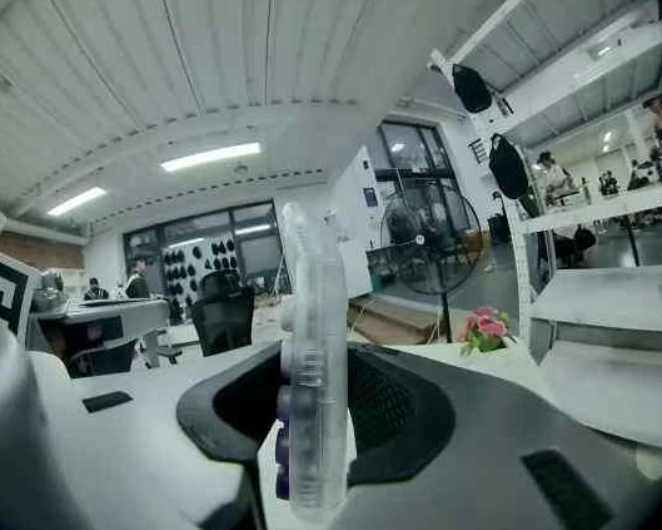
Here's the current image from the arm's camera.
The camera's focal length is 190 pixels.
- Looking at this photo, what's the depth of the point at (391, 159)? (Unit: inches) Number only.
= 184.1
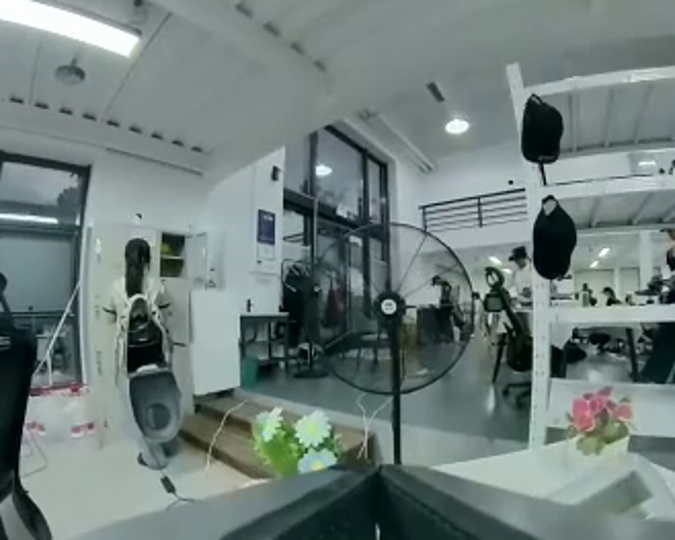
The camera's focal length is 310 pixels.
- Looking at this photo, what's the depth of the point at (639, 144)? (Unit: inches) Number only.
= 43.8
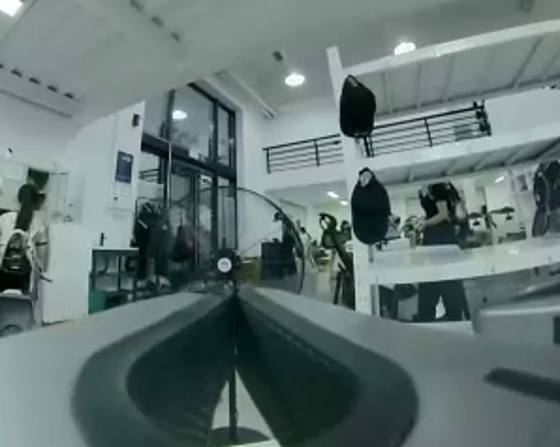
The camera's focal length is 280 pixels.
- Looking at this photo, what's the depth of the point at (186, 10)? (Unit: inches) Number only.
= 65.8
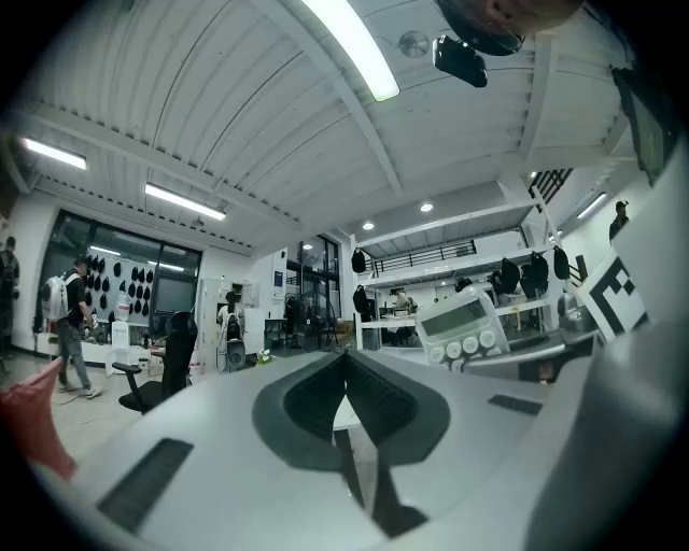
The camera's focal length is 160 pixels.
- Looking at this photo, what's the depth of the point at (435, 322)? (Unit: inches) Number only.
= 6.7
